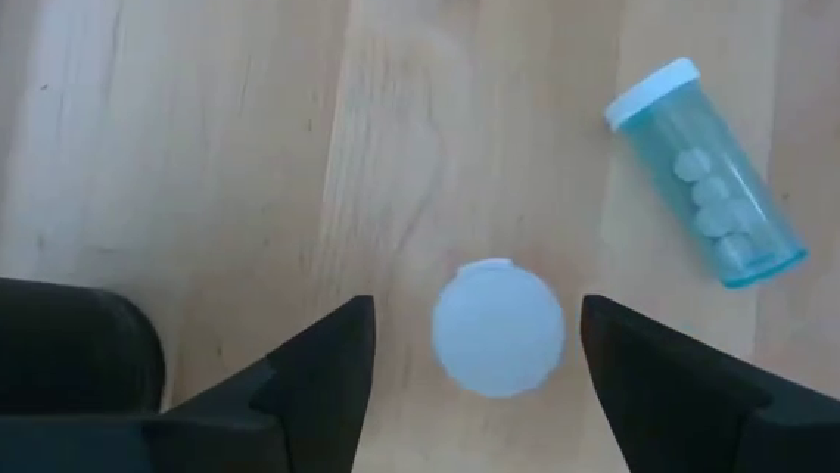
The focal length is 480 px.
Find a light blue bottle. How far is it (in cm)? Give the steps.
Pixel: (709, 184)
Edge pixels: (643, 81), (763, 279)
Span in pixels = sqrt((763 - 643)**2 + (279 - 81)**2) = 232 px
Actual span ~ 6.1 cm
Distance from the camera = focal length * actual span / span in pixels = 480 * 6.1 / 232 = 12.6 cm
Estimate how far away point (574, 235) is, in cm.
15.0
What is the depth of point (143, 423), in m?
0.04
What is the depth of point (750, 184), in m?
0.13
